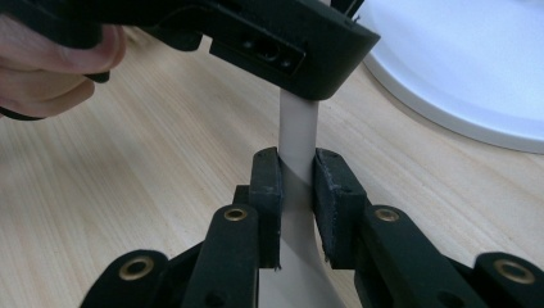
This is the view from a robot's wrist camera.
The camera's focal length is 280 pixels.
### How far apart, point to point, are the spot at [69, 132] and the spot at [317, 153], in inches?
7.3 in.

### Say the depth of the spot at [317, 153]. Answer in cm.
9.7 cm.

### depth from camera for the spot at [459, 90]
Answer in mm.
150 mm.

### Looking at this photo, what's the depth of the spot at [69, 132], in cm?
19.3 cm.

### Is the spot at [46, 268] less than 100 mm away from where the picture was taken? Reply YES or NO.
NO.

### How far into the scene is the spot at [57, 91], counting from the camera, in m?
0.116 m.

